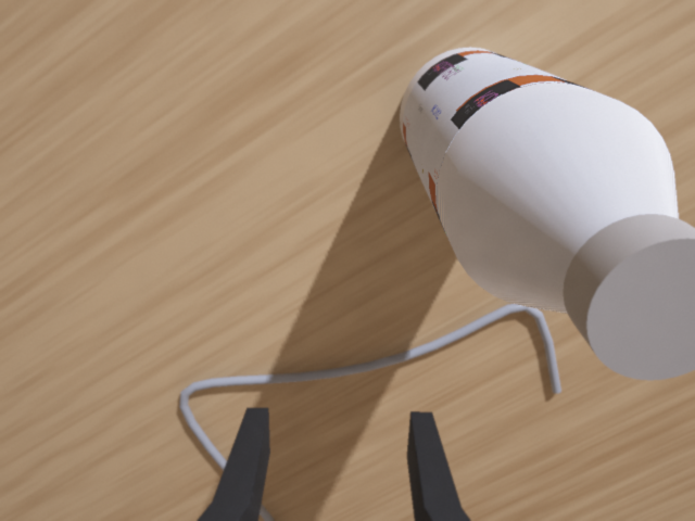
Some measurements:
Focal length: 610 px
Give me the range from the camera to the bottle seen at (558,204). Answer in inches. I'd say 5.3 in.
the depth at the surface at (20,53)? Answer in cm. It's about 27.5 cm away.
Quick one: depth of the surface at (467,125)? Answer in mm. Its depth is about 173 mm.
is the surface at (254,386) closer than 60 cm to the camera Yes.
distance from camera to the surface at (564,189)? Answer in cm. Roughly 13.5 cm.
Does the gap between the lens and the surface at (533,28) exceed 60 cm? No.
